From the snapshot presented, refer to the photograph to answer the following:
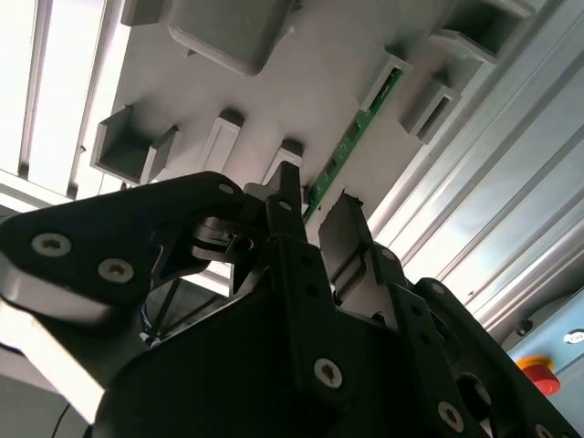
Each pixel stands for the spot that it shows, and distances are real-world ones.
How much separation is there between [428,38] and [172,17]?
178mm

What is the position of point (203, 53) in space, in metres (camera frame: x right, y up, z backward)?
(-0.026, 0.048, -0.106)

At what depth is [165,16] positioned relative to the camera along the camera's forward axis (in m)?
0.221

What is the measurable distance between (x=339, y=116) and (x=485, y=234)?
0.530ft

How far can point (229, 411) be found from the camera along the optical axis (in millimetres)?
59

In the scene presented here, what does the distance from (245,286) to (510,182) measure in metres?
0.251

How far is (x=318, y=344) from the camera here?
0.070 m

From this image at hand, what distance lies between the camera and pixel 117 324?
6.8 centimetres

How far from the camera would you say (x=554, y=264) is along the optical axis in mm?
312

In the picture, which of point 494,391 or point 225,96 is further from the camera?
point 225,96

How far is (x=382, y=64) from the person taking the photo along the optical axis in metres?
0.217

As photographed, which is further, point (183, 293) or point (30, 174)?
point (183, 293)

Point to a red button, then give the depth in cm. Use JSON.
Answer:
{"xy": [534, 369], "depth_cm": 31.2}

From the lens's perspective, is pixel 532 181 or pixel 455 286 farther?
pixel 455 286

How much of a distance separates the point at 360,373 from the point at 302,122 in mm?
202

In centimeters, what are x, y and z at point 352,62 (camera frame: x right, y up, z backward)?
(4.0, 9.9, -23.1)

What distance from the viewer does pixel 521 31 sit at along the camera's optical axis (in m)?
0.186

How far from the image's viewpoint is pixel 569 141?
0.256 metres
